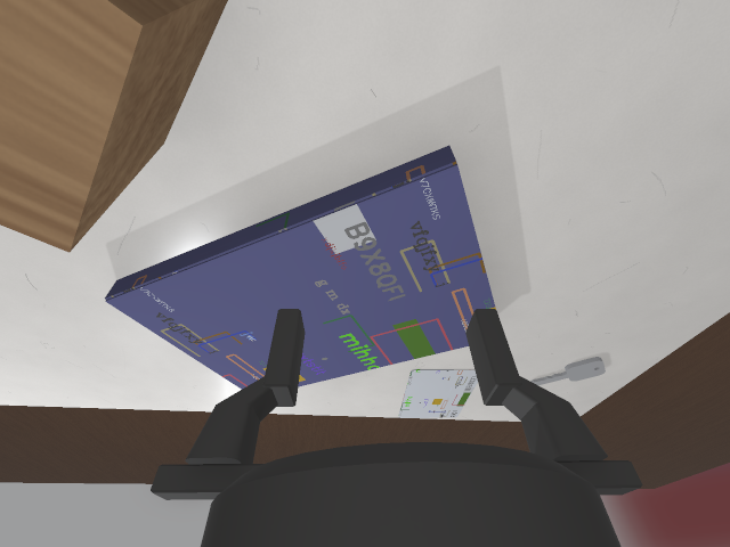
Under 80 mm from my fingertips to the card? No.
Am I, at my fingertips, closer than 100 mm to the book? Yes.
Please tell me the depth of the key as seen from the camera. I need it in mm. 250 mm, roughly.
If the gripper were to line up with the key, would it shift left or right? The key? right.
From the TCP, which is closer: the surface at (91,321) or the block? Nearer: the block
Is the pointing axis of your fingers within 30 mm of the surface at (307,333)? No.
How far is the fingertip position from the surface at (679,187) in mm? Roughly 137 mm.
